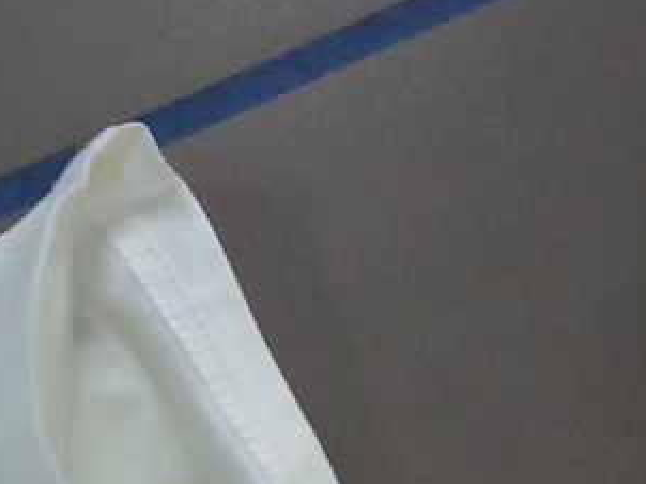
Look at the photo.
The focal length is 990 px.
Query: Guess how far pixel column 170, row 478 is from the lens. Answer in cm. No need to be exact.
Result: 20cm.
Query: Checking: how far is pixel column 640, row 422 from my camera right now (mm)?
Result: 206mm.
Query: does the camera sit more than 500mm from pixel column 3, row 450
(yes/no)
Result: No.
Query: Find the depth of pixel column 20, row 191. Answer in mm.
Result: 225mm.
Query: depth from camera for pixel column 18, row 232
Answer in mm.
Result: 205mm.
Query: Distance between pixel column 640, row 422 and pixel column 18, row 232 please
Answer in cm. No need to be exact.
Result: 13cm.
